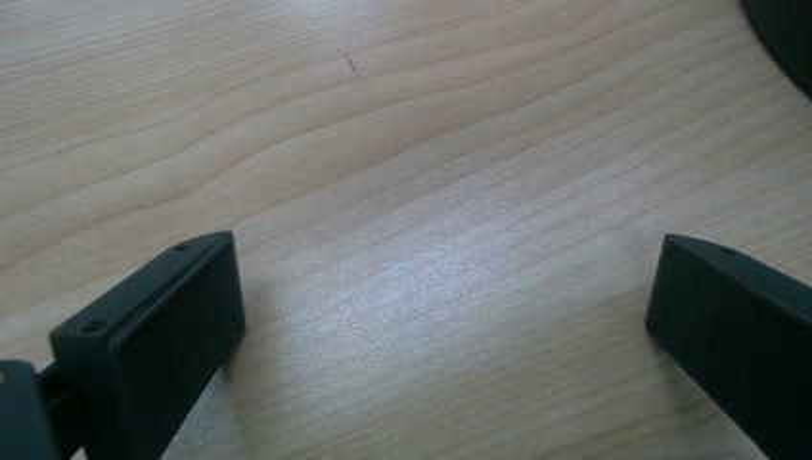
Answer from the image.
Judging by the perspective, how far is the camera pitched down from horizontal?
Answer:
66°
